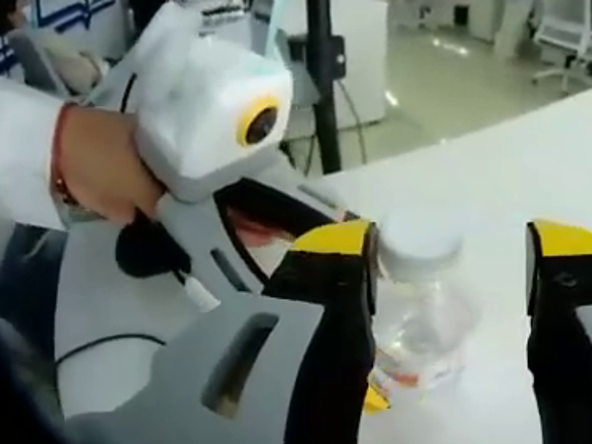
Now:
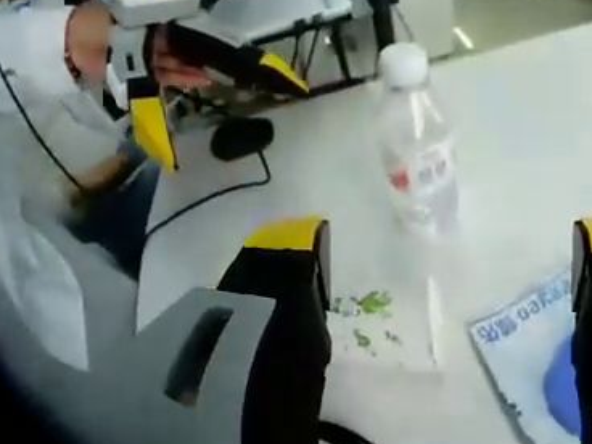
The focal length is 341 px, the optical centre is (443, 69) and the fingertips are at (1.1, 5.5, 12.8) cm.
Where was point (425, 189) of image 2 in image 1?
[436, 381]
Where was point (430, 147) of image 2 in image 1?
[446, 356]
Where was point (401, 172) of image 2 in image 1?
[408, 375]
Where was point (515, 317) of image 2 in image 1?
out of view
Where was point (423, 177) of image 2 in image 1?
[439, 376]
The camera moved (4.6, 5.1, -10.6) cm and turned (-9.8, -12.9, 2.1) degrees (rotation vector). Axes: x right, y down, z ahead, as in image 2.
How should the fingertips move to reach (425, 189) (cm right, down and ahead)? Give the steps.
In image 1: (436, 381)
Lens distortion: too large to triangulate
Estimated depth: about 25.2 cm
Right of the camera: about -1.4 cm
Down from the camera: about 9.3 cm
From the fingertips = (right, down, depth) - fingertips = (-1.4, 9.3, 25.2) - (1.1, 5.5, 12.8) = (-2.5, 3.8, 12.4) cm
Between the fingers? no
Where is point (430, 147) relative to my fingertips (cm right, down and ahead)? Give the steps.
In image 1: (446, 356)
Lens distortion: too large to triangulate
Estimated depth: about 23.7 cm
Right of the camera = (x - centre x) * depth / focal length = (430 - 443) * 23.7 / 341 = -0.9 cm
Down from the camera = (y - centre y) * depth / focal length = (147 - 69) * 23.7 / 341 = 5.4 cm
From the fingertips = (right, down, depth) - fingertips = (-0.9, 5.4, 23.7) - (1.1, 5.5, 12.8) = (-2.0, -0.1, 10.9) cm
Between the fingers? no
